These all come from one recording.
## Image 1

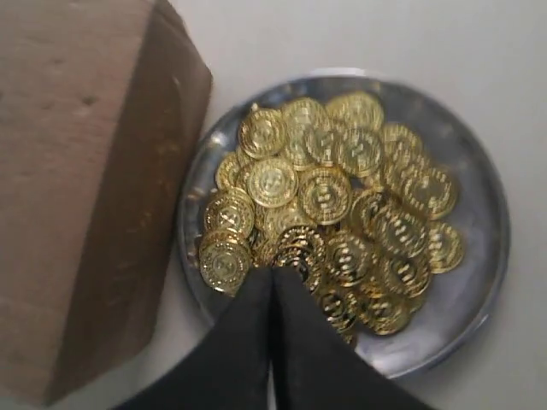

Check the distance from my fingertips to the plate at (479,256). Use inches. Something like 7.1 in.
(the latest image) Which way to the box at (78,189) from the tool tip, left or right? Pretty sure it's left.
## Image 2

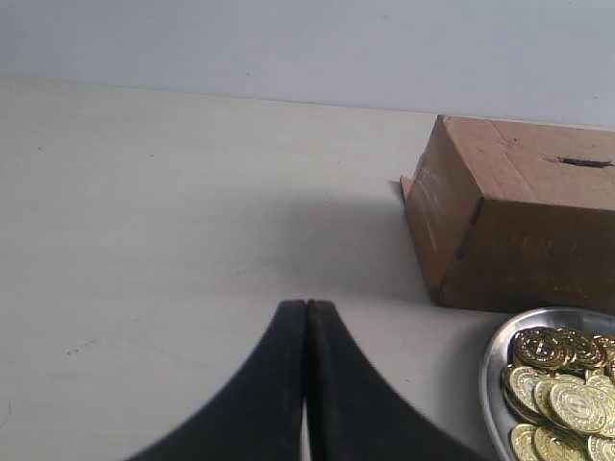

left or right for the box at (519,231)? Right!
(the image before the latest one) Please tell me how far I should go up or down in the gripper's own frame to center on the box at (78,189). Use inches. About 0.2 in up.
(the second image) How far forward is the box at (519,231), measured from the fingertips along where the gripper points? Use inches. Estimated 7.7 in.
